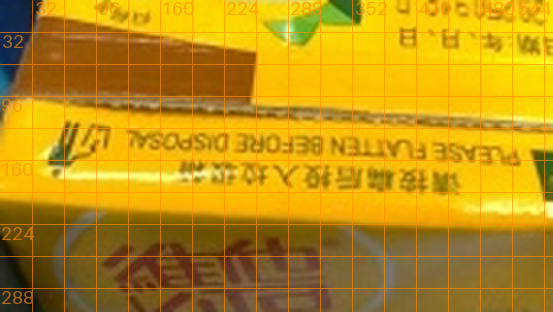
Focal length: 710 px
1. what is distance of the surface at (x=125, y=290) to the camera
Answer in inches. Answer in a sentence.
It's 3.2 inches away.
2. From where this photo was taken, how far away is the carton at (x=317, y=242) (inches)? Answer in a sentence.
I'd estimate 2.8 inches.
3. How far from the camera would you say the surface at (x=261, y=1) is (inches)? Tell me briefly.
Roughly 3.4 inches.
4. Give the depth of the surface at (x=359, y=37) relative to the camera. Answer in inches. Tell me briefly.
Estimated at 3.2 inches.
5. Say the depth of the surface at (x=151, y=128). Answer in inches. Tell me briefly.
Around 2.9 inches.
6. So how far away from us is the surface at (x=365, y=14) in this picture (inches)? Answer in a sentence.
It's 3.3 inches away.
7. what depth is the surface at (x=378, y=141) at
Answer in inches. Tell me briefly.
Roughly 2.9 inches.
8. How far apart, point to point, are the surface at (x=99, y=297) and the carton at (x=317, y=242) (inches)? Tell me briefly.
Estimated: 1.1 inches.
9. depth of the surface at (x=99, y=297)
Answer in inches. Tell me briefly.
Close to 3.2 inches.
